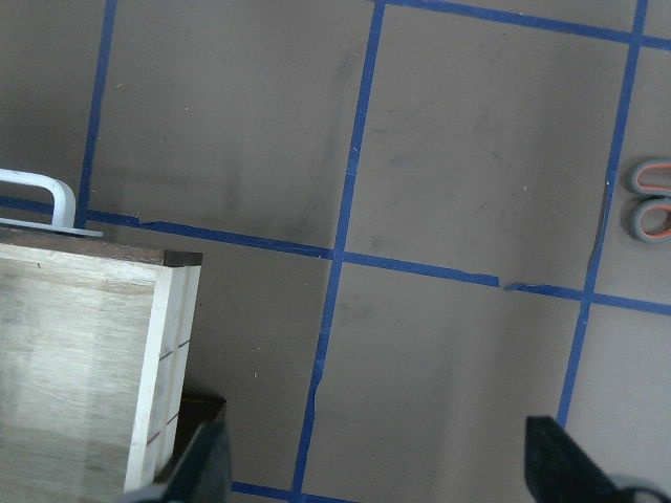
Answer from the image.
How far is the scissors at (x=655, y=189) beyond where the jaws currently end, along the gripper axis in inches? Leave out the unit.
11.7
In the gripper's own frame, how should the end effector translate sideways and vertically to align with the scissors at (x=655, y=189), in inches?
10.9 to the right, then 3.4 up
